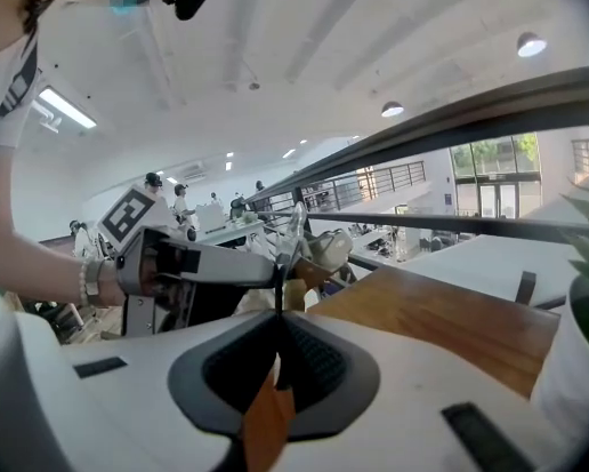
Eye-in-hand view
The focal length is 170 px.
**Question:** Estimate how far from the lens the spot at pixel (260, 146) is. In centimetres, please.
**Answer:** 373 cm.

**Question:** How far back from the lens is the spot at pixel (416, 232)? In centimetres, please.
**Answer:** 622 cm.

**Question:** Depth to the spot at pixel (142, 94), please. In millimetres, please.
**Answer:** 1834 mm.

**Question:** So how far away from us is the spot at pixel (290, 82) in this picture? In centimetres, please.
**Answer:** 334 cm.

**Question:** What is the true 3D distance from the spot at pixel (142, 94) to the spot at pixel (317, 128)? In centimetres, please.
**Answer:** 414 cm.

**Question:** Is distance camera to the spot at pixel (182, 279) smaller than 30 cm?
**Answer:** Yes.

